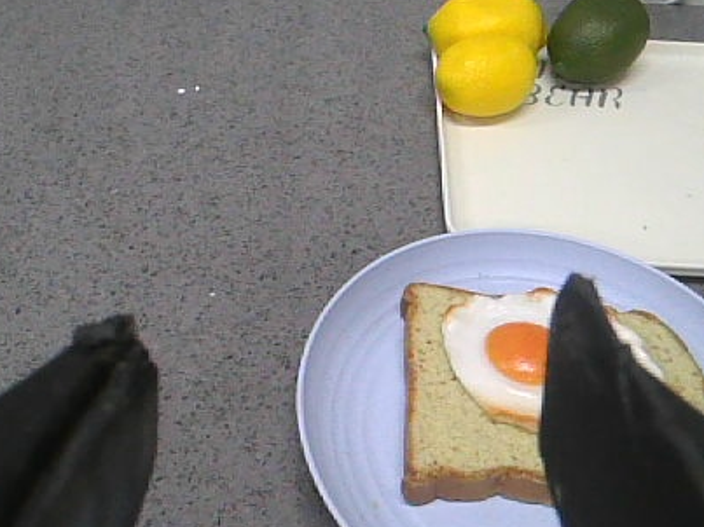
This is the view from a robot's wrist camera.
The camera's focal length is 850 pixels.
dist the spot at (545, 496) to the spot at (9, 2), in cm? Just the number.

58.3

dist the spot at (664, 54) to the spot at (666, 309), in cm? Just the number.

31.2

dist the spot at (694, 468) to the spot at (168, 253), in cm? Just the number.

43.7

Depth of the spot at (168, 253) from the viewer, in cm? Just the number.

49.6

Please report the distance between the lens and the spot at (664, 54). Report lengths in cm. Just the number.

67.5

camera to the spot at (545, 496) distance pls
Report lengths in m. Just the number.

0.382

